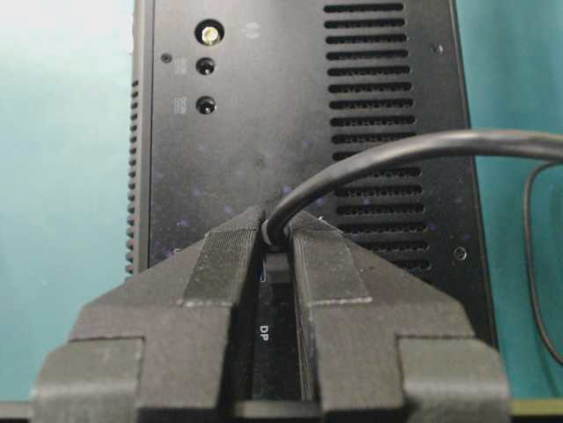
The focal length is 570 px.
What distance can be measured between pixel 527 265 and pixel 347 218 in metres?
0.229

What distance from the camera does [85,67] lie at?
392 mm

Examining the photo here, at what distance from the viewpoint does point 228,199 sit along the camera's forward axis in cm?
19.0

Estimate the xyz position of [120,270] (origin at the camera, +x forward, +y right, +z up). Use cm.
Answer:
(36.4, -10.0, -3.2)

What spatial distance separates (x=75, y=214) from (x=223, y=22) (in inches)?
8.60

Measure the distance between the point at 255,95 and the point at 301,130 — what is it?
20mm

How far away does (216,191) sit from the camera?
0.190 m

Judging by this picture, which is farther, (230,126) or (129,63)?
(129,63)

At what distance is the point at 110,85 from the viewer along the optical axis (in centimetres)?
38.9

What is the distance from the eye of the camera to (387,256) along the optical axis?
0.611 feet

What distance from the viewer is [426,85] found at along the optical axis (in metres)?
0.197

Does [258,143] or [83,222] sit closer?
[258,143]

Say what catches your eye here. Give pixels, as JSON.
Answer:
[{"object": "usb", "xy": [277, 263]}]

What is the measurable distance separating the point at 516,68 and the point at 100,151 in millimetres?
291

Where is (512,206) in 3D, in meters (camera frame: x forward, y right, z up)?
(0.380, 0.156, 0.009)

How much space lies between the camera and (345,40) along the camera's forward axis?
202 millimetres

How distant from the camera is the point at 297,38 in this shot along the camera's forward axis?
0.199m
